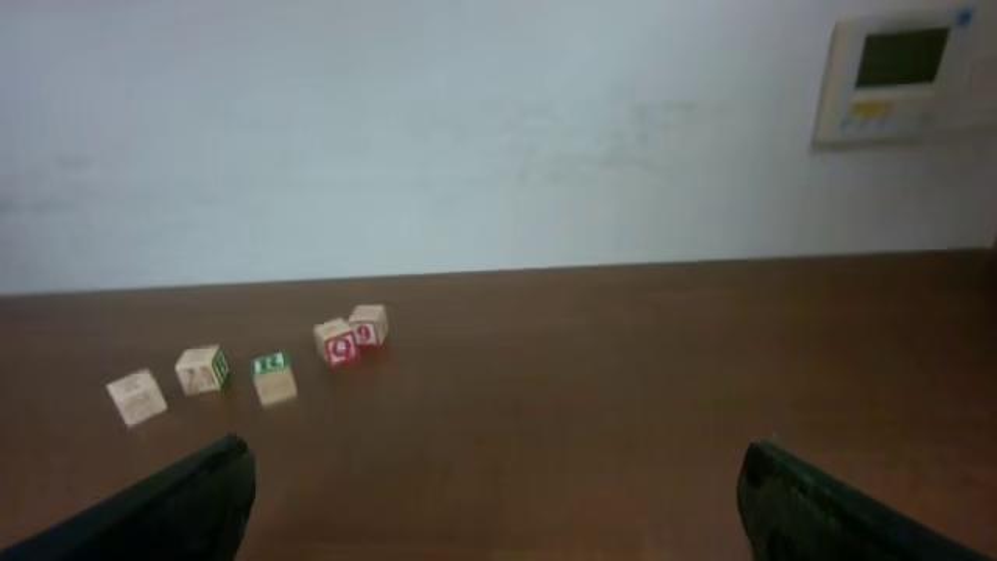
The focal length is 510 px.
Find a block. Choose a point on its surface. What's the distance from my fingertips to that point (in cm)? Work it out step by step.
Where the fingertips would meet: at (493, 464), depth ~ 9.5 cm
Block: at (136, 395), depth ~ 41.2 cm
Forward = object depth - fingertip depth = 41.2 - 9.5 = 31.7 cm
Right of the fingertips ~ -29.4 cm
Down from the fingertips ~ 6.1 cm
Distance = sqrt(forward**2 + right**2 + down**2) = sqrt(31.7**2 + (-29.4)**2 + 6.1**2) = 43.7 cm
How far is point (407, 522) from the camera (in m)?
0.313
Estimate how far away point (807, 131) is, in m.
0.560
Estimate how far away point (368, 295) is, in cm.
60.9
